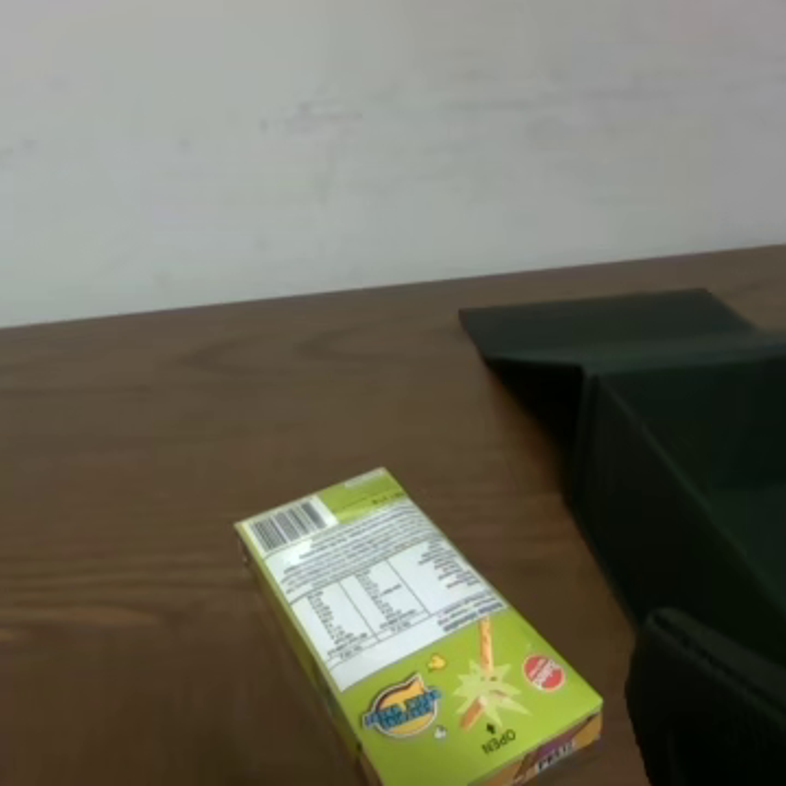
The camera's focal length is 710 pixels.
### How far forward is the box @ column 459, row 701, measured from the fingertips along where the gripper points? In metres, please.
roughly 0.100 m

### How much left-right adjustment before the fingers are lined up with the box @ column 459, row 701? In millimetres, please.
right 55 mm

